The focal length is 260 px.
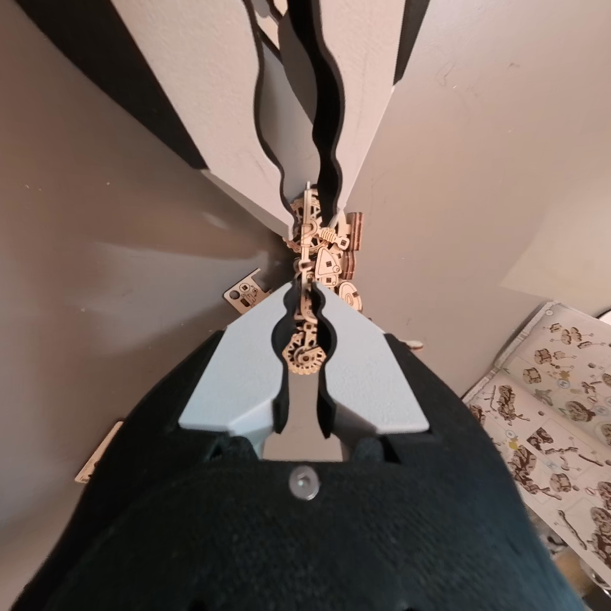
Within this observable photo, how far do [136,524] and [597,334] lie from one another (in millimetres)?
332

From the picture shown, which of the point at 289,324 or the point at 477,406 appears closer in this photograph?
the point at 289,324

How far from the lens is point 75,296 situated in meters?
0.16

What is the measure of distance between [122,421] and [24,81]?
8.74 inches

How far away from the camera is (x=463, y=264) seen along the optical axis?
210 mm

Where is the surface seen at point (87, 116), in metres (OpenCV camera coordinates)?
(-0.107, -0.092, 0.125)

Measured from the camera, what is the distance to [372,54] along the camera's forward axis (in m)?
0.07

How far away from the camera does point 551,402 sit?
24.2 cm

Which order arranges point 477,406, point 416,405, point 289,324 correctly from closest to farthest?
point 416,405 → point 289,324 → point 477,406

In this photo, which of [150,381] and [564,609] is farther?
[150,381]

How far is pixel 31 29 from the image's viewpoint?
0.11m

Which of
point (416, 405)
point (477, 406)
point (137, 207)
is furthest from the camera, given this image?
point (477, 406)

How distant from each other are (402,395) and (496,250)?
202 millimetres

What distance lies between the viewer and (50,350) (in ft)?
0.58

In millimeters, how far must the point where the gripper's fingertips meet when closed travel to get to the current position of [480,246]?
153

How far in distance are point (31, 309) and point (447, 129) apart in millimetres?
284

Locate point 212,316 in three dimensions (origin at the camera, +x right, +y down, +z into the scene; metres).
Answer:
(-0.069, 0.008, 0.189)

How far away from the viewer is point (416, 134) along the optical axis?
0.16 m

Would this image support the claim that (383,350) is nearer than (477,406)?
Yes

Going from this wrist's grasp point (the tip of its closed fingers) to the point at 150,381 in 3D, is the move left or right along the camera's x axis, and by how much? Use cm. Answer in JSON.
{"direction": "left", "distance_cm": 12.4}

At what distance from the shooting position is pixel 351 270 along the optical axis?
0.529 feet

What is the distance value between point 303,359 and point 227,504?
130mm

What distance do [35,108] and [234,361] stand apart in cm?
15.6

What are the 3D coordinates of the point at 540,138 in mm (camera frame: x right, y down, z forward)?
(159, -113, 173)

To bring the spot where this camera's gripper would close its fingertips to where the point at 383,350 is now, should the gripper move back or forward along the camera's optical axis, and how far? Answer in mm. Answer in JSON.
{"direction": "back", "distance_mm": 66}

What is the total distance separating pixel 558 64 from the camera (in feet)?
0.51

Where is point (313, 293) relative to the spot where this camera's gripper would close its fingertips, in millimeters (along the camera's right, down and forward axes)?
(4, 8, -27)
